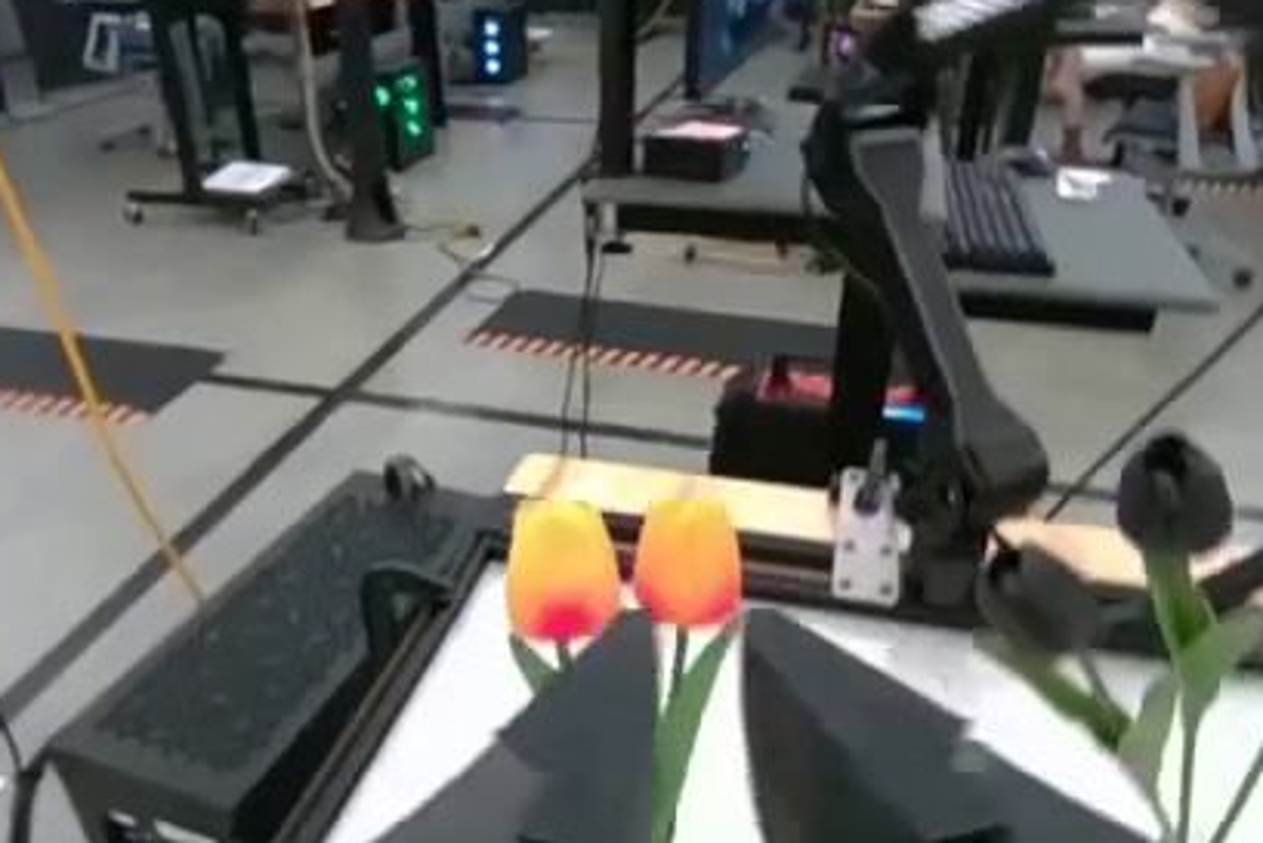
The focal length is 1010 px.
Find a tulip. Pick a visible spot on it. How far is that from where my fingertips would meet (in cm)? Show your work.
Where the fingertips would meet: at (703, 672), depth ≈ 11.0 cm
Tulip: at (563, 582), depth ≈ 29.2 cm
Ahead = object depth - fingertip depth = 29.2 - 11.0 = 18.2 cm
Right of the fingertips ≈ -2.4 cm
Down from the fingertips ≈ 0.5 cm
Straight-line distance = √(ahead² + right² + down²) = √(18.2² + (-2.4)² + 0.5²) = 18.4 cm
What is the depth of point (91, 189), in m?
4.527
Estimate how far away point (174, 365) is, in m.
3.077
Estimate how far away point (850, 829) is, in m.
0.072
